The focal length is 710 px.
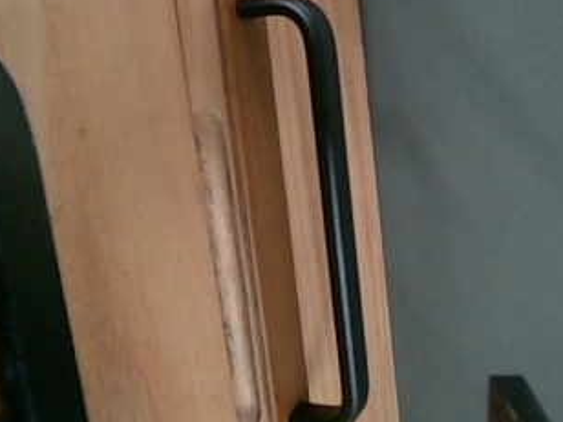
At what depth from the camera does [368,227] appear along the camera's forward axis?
0.378 metres

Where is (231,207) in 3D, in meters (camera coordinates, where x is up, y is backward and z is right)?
(0.002, -0.251, -0.017)

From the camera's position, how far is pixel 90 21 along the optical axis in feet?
0.610

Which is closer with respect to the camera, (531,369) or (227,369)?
(227,369)

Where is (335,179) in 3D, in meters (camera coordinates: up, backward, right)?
(0.011, -0.247, 0.019)

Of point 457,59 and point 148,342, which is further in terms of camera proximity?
point 457,59

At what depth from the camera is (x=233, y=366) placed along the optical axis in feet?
0.832

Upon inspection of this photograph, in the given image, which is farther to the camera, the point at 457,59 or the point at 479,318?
the point at 479,318

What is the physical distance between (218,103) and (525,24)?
0.563 ft

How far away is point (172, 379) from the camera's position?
0.725 feet

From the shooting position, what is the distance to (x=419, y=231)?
1.263 feet

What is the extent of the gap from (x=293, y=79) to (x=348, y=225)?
0.067 meters

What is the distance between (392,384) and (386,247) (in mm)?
81

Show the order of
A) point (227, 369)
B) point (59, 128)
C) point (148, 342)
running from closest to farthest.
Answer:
point (59, 128) < point (148, 342) < point (227, 369)

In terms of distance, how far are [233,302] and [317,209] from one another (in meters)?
0.067

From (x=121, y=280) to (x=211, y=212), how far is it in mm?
49

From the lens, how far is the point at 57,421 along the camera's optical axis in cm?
13.4

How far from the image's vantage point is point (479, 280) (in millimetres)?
377

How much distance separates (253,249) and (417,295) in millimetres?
164

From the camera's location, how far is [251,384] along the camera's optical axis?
10.39 inches

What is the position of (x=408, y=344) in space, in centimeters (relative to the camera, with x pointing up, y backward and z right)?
(-7.6, -40.8, 7.3)

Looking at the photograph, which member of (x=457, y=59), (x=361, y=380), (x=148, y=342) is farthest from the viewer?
(x=457, y=59)

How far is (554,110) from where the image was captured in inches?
13.11
